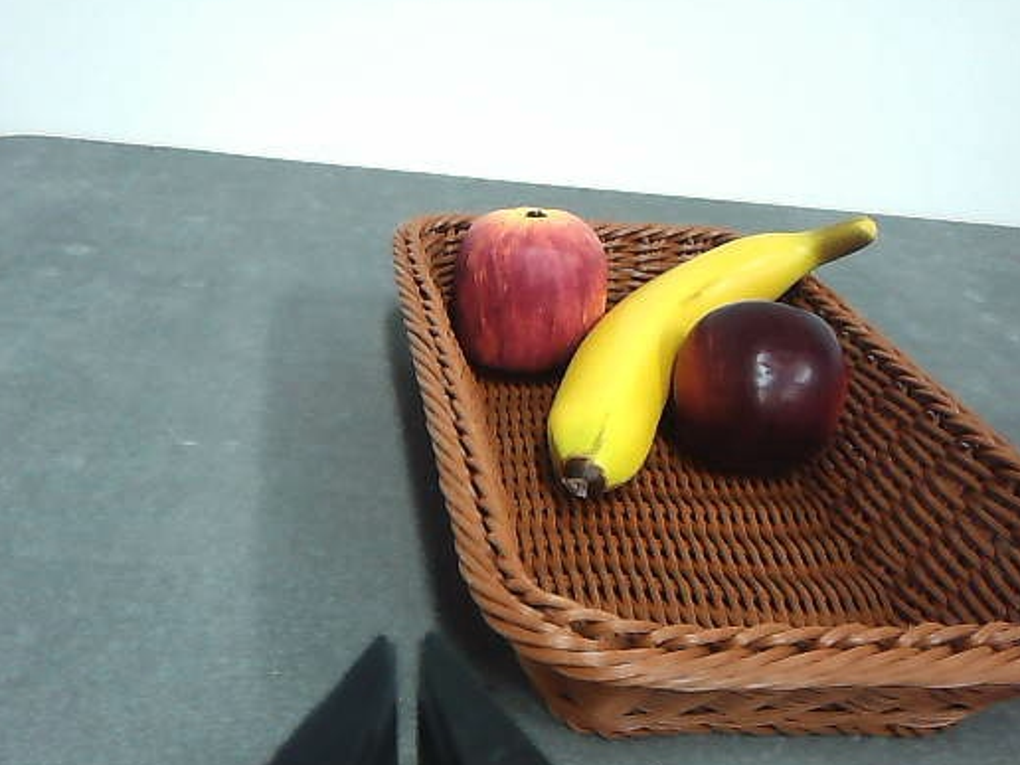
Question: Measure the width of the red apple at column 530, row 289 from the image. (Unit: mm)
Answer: Just about 65 millimetres.

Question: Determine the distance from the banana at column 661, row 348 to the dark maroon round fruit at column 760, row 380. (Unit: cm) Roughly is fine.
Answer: It comes to 4 centimetres.

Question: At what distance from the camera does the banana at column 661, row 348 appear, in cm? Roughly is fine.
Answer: Roughly 36 centimetres.

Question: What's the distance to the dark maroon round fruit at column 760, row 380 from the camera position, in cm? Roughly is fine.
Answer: Roughly 33 centimetres from the viewpoint.

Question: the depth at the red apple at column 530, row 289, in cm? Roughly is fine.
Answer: Somewhere near 38 centimetres.

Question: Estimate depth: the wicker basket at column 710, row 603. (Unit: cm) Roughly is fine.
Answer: Close to 30 centimetres.

